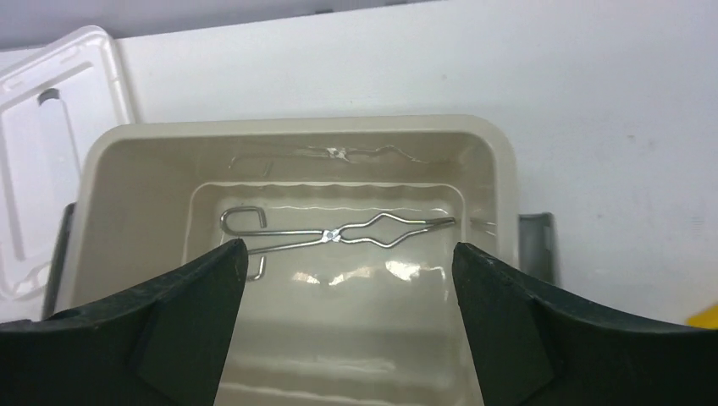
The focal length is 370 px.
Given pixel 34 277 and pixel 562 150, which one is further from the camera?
pixel 34 277

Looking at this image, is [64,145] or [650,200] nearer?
[650,200]

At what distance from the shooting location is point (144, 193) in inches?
11.65

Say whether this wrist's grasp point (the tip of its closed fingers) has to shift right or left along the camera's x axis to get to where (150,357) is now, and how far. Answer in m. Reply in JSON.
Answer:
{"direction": "left", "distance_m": 0.040}

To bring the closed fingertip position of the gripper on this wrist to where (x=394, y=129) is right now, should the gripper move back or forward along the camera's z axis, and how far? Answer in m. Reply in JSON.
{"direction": "forward", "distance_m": 0.073}

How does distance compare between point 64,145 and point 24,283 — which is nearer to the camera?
point 24,283

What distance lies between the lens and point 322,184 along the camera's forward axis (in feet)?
1.227

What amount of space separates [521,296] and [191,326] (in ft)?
0.273

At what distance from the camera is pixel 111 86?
444 millimetres

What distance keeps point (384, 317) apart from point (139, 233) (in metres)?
0.222

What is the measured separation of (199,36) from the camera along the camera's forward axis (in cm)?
44.1

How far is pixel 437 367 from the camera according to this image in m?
0.324

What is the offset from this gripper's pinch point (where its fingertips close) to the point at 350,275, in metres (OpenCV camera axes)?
(-0.002, 0.052, 0.204)

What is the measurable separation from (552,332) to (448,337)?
275mm

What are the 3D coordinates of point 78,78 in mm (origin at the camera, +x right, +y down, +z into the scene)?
(-352, -157, 459)

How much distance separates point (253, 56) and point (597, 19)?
0.361 metres

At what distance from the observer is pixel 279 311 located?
0.360 m

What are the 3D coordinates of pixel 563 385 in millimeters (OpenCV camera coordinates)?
(39, 35, 69)

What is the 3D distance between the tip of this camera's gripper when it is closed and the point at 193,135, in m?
0.160

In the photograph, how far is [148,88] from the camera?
440mm

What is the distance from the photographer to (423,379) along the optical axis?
0.324m

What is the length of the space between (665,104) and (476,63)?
173mm

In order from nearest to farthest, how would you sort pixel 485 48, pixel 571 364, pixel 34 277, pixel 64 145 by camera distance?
pixel 571 364, pixel 485 48, pixel 34 277, pixel 64 145

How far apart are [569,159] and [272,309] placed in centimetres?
31.6

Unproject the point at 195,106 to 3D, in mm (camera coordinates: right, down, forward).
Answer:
(-186, -110, 423)

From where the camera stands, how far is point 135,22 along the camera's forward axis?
446 millimetres

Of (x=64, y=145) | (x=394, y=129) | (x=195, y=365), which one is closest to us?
(x=195, y=365)
